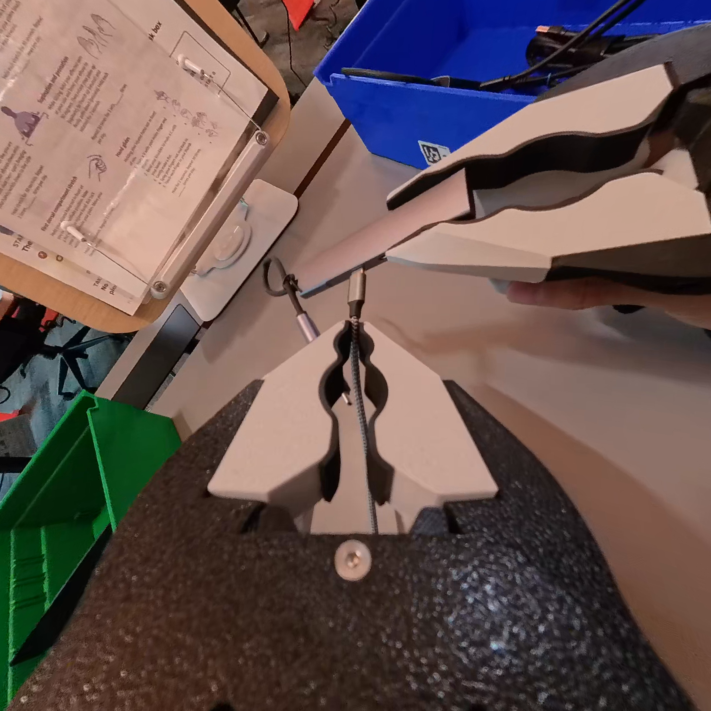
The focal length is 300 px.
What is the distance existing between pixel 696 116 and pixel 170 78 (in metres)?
0.395

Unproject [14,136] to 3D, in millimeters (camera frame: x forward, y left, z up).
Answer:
(258, 295, 190)

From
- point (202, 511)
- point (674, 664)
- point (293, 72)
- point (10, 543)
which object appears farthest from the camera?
point (293, 72)

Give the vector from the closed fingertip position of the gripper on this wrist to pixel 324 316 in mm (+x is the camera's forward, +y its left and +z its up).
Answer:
(181, 35, 29)

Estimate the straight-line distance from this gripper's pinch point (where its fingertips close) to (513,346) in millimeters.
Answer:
145

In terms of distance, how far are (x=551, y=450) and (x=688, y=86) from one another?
0.602ft

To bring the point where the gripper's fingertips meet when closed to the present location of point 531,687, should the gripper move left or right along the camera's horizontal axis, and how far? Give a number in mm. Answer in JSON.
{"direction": "right", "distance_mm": 22}

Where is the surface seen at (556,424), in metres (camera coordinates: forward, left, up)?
(0.202, -0.136, -0.047)

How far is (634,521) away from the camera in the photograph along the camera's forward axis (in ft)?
0.557

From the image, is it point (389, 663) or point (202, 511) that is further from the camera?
point (202, 511)

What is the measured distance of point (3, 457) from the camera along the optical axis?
1.767m

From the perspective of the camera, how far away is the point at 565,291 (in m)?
0.126

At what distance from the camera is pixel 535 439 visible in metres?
0.205

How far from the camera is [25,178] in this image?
267 millimetres

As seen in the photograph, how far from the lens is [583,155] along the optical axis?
0.369ft

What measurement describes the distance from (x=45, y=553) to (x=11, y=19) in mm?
526

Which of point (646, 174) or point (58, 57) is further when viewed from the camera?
point (58, 57)

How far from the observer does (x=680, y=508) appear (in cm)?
16.3

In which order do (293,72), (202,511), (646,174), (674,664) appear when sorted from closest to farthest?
(202,511) → (646,174) → (674,664) → (293,72)

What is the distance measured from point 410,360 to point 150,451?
13.42 inches

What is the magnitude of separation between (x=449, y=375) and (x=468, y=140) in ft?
0.621

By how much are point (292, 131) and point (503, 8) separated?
1.043 ft

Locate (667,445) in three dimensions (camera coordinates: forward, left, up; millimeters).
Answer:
(174, -182, -52)

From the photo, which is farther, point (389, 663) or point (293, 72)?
point (293, 72)

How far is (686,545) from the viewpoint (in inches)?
6.23

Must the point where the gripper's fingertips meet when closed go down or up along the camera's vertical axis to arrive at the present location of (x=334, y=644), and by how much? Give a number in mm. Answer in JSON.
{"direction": "down", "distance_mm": 54}

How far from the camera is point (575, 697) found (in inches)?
1.47
